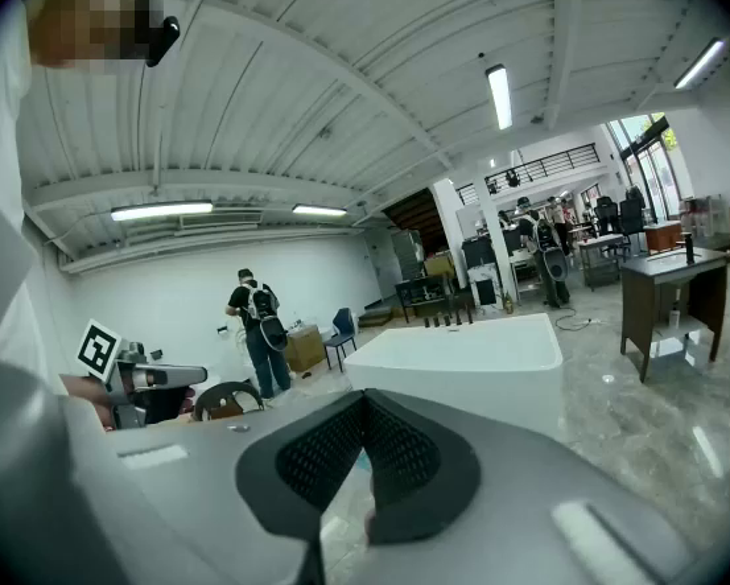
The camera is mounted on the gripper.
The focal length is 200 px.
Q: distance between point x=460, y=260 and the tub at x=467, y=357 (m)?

3.45 metres

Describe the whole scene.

A wide-angle view shows a large white room with a ribbed ceiling, strip lights and a shiny grey floor. A gripper with dark jaws is in the foreground, with a white tub beyond it and desks and chairs further back. A few people are standing around the room, including some wearing backpacks, and there is a railed upper level on the right.

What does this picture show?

It shows a bright, spacious indoor workspace with people and furniture, seen from behind a gripper's dark jaws.

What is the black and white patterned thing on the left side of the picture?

A square printed marker

